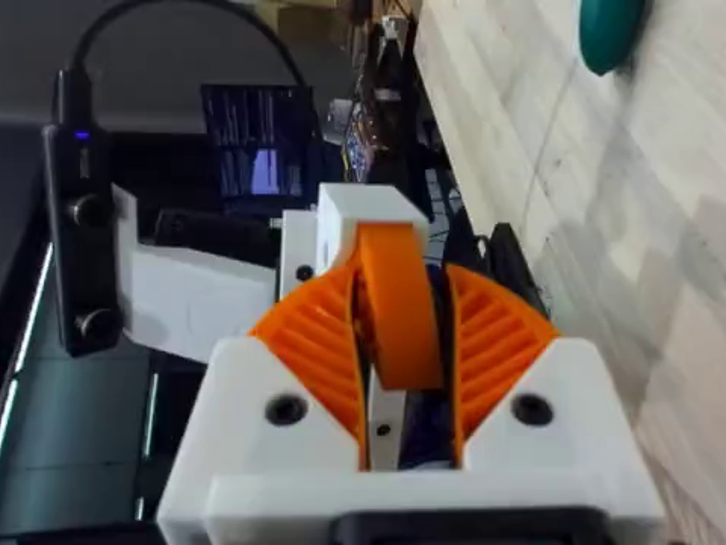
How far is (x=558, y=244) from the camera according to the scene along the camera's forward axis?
1.290 feet

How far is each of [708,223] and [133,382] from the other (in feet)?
12.848

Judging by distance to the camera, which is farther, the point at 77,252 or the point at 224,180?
the point at 224,180

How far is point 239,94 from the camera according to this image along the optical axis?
1560mm

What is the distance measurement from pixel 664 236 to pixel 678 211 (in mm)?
16

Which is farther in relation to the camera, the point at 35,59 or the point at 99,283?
the point at 35,59

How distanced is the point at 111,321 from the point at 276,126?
142.3 centimetres

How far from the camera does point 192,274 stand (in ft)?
0.970

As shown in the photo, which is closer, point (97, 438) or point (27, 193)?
point (27, 193)

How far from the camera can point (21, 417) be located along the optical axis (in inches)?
138.72

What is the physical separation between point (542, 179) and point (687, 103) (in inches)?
6.21

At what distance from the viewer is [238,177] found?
5.873ft

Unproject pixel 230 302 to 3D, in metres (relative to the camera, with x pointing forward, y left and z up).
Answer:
(0.294, 0.069, -0.015)

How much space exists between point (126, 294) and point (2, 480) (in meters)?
3.821

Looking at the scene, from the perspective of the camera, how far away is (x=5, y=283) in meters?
2.371

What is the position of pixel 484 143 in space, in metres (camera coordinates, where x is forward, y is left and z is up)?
(0.535, -0.120, 0.127)

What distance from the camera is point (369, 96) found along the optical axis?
0.814 m

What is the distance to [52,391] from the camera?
11.870ft

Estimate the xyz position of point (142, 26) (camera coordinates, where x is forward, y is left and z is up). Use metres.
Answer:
(2.431, 0.948, 1.064)

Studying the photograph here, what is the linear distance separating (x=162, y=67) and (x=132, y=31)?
198mm

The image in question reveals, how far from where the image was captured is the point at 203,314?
0.987 feet

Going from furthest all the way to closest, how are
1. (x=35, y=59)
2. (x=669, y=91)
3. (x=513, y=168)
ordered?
1. (x=35, y=59)
2. (x=513, y=168)
3. (x=669, y=91)

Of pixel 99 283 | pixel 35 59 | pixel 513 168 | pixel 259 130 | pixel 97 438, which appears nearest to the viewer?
pixel 99 283
